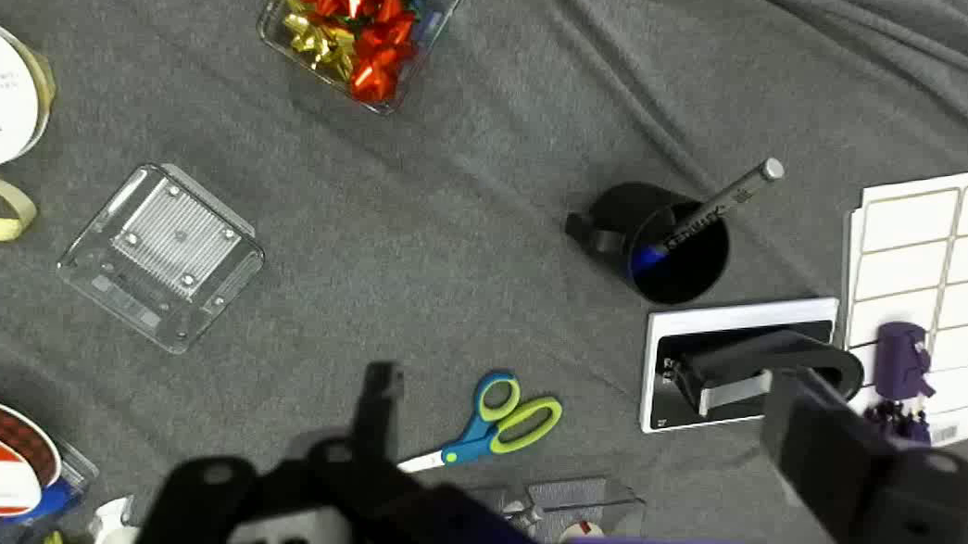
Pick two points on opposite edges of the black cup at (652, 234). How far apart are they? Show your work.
Actual span ≈ 12.1 cm
Edge pixels: (601, 194), (714, 283)
Span in the image = √((714 − 601)² + (283 − 194)²) = 144 px
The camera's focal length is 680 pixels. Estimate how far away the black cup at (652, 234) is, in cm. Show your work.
Distance from the camera = focal length × actual span / span in the image = 680 × 12.1 / 144 = 57.1 cm
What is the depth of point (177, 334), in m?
0.57
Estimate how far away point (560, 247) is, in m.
0.61
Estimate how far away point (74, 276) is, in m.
0.54
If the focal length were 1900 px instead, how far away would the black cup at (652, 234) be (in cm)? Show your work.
Distance from the camera = focal length × actual span / span in the image = 1900 × 12.1 / 144 = 159.7 cm
